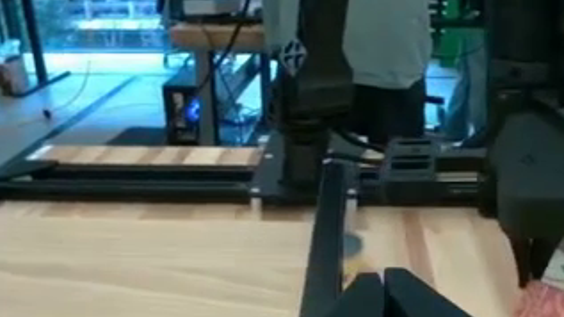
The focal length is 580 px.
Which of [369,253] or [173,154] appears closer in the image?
[369,253]

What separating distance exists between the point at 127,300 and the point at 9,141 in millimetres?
3147

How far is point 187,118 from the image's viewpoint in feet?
8.334

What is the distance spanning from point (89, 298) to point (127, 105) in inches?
137.81

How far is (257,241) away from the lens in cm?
29.7

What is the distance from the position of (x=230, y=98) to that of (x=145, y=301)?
198.5 cm

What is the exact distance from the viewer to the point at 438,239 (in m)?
0.575

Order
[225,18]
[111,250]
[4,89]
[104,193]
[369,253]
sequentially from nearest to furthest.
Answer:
[111,250], [369,253], [104,193], [225,18], [4,89]

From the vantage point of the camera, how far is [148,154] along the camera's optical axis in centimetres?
83.4

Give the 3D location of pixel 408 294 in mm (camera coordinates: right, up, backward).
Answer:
(20, -22, -90)

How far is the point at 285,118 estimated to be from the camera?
2.128ft

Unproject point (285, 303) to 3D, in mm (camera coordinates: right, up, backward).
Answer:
(2, -63, -247)

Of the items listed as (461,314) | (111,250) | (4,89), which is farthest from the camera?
(4,89)

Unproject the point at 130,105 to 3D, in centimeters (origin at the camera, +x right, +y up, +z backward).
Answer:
(-91.5, 31.5, -362.4)

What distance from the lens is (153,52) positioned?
393.9cm

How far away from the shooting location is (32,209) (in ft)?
2.178

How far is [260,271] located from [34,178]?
54.3 cm

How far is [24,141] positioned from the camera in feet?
10.139

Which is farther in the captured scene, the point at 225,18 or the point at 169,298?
the point at 225,18

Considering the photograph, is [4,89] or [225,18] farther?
[4,89]

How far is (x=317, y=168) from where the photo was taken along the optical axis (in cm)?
65.5

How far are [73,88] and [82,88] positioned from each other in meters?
0.060

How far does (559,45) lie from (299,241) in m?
0.161
